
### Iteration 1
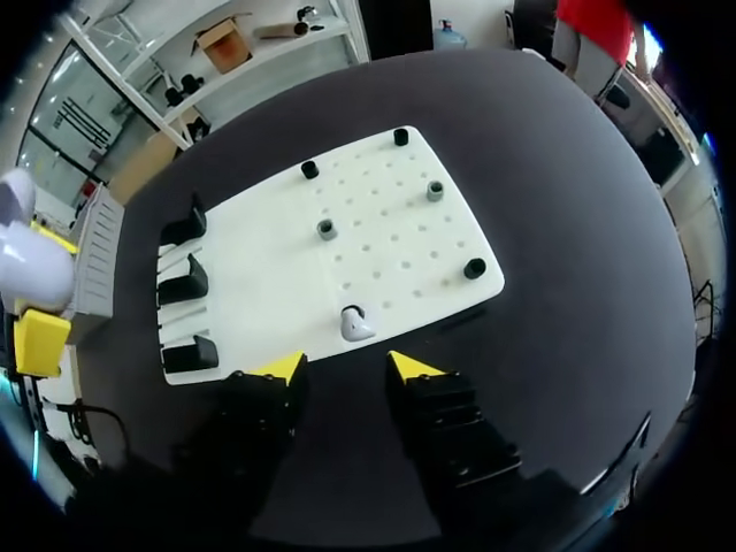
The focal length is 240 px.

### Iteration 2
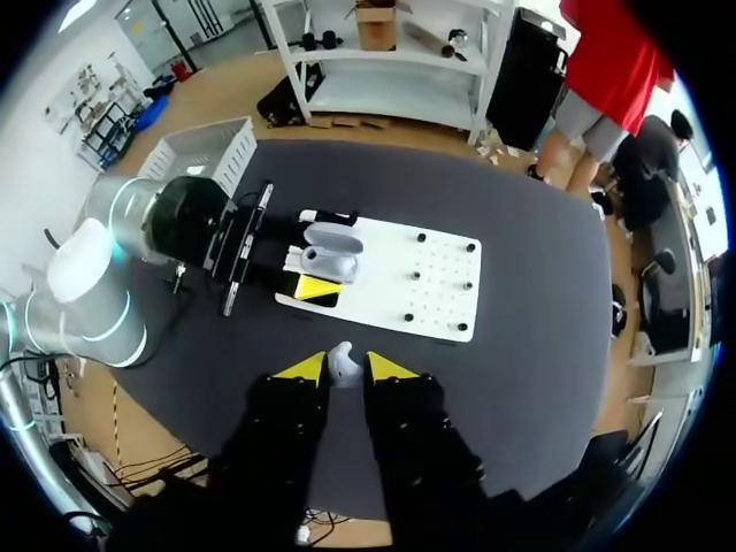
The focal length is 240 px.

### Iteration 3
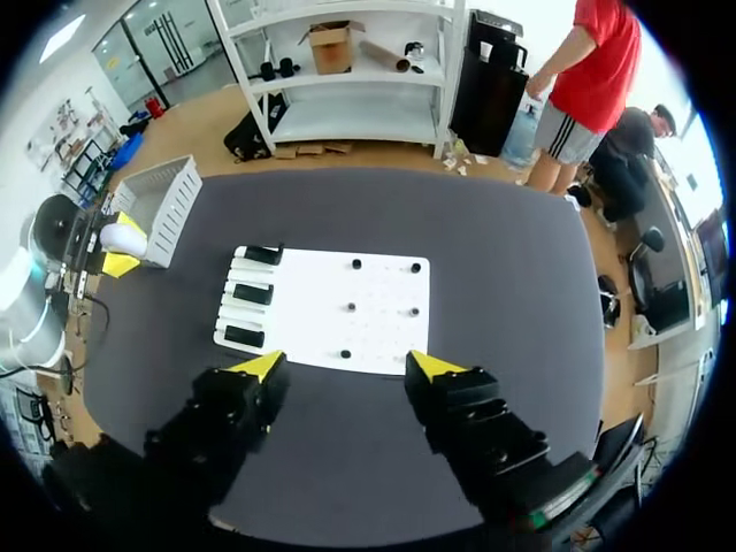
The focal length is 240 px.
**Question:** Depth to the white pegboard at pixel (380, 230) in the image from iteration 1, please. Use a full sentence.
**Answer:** The white pegboard at pixel (380, 230) in the image from iteration 1 has a depth from the camera of 16.5 cm.

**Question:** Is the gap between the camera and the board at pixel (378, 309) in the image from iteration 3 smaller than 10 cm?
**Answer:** Nope.

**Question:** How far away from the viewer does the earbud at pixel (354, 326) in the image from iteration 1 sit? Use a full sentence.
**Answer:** The distance between the camera and the earbud at pixel (354, 326) in the image from iteration 1 comes out to 11.6 cm.

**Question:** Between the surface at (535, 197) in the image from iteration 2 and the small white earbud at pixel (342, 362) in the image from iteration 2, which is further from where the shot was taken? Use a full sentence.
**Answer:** Between the small white earbud at pixel (342, 362) in the image from iteration 2 and the surface at (535, 197) in the image from iteration 2, the greater distance from the camera belongs to the surface at (535, 197) in the image from iteration 2.

